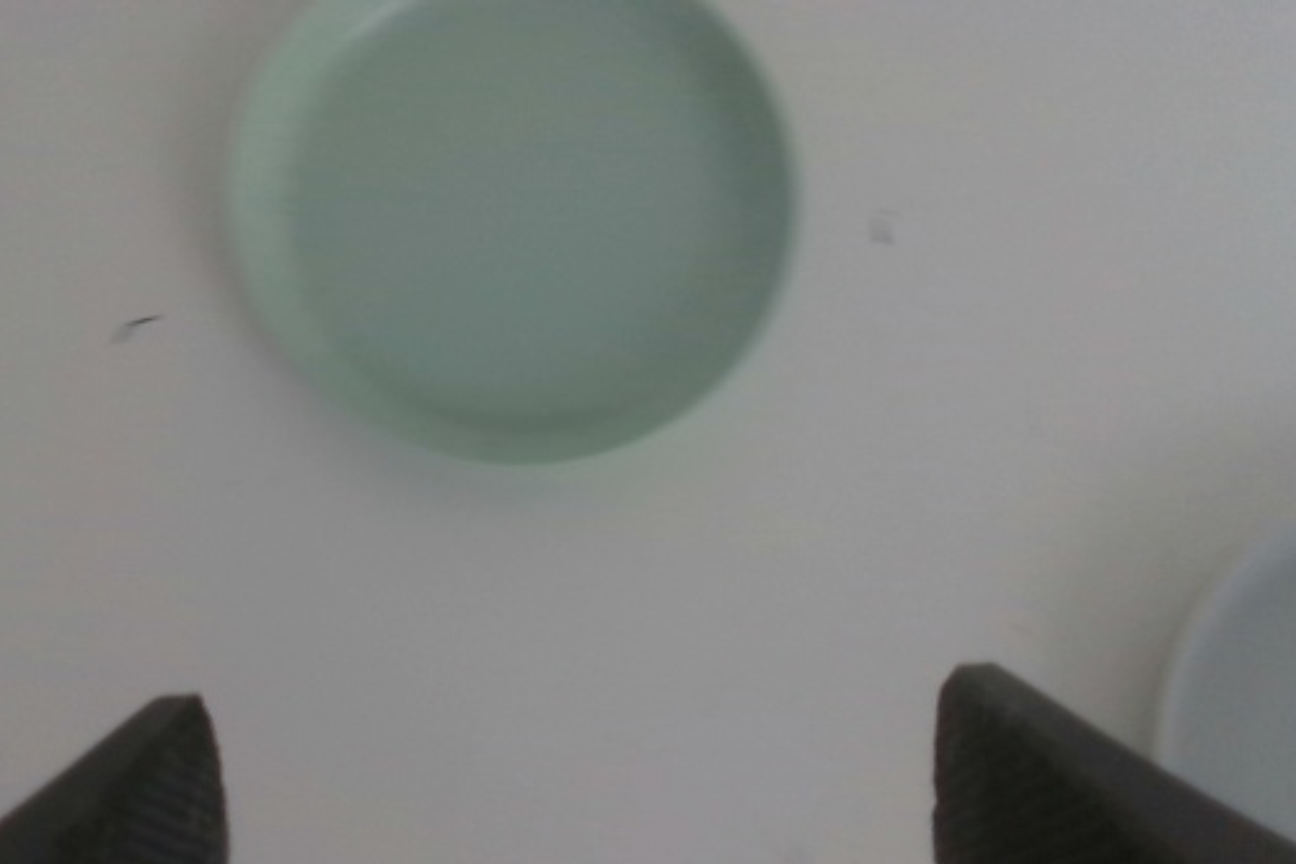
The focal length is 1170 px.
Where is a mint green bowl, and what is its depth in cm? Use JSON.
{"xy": [516, 218], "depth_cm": 40.5}
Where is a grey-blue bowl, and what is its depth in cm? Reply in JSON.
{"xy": [1292, 686], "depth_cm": 35.7}
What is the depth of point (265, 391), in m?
0.40
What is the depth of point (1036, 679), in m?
0.36
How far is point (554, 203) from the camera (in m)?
0.41
